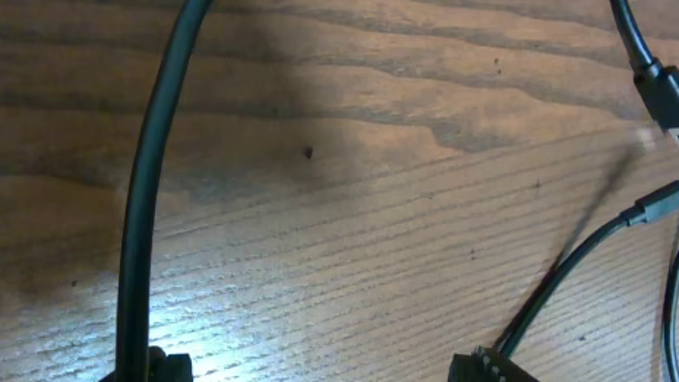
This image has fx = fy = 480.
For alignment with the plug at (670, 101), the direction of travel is right.
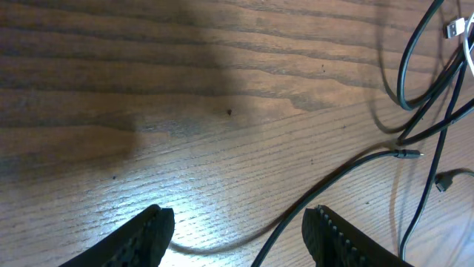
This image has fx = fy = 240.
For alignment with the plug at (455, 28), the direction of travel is right.
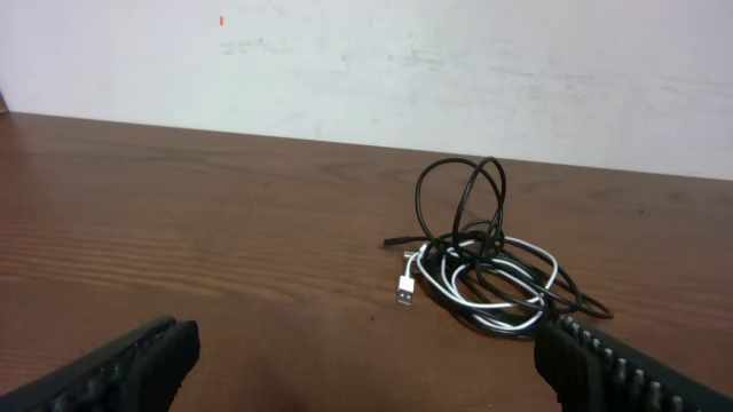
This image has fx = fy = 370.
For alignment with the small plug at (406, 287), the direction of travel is right.
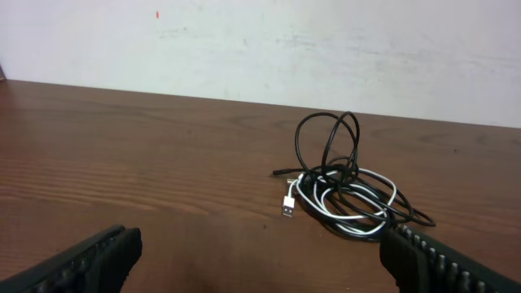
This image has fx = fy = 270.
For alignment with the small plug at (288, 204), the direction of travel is right.
